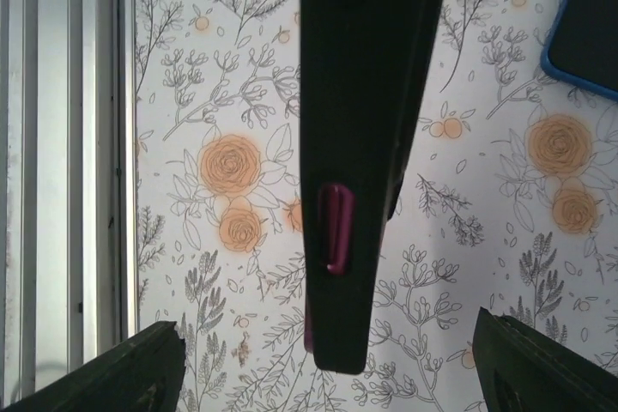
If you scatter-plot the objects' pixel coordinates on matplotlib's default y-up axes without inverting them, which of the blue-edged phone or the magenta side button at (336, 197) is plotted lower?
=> the blue-edged phone
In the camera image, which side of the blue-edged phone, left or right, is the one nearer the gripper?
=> left
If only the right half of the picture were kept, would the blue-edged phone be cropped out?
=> no
